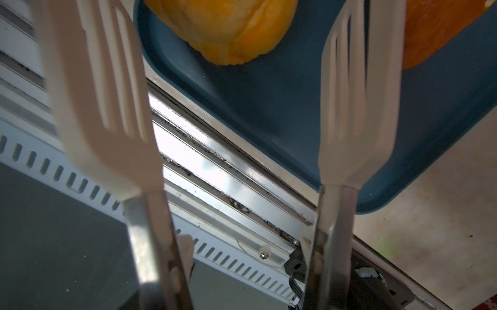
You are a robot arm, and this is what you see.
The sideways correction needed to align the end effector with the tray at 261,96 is 10 mm to the right.
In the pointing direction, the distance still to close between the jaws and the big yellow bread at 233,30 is 42 mm.
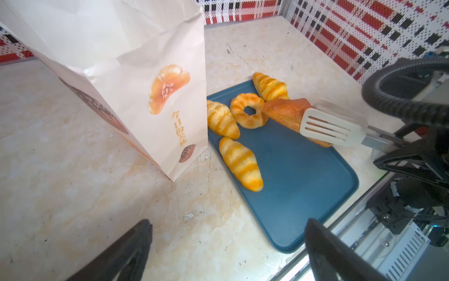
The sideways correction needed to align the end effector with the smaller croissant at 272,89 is 123 mm to the right.
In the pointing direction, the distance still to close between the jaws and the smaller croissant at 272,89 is 372 mm.
